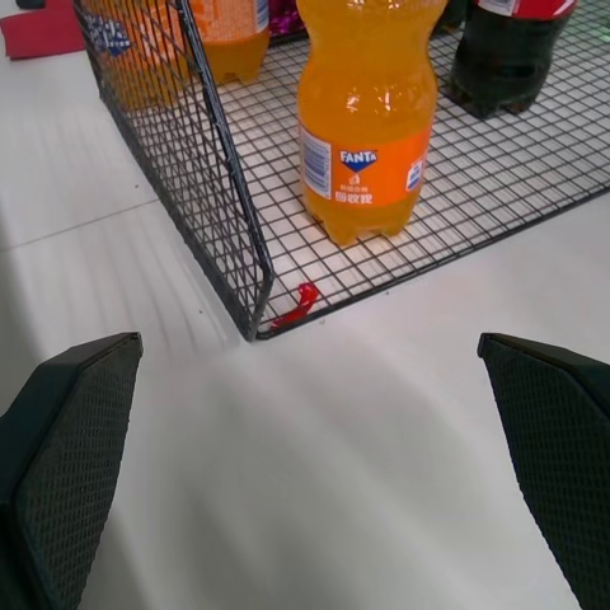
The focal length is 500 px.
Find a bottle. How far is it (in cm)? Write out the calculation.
Pixel: (366, 121)
Edge pixels: (299, 123), (432, 123)
Size in pixels = 432 - 299 = 133 px
Physical size ≈ 5.9 cm
Depth = focal length * physical size / size in pixels = 500 * 5.9 / 133 = 22.2 cm
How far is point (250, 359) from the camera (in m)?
0.230
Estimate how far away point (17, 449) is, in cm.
6.2
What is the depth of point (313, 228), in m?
0.282
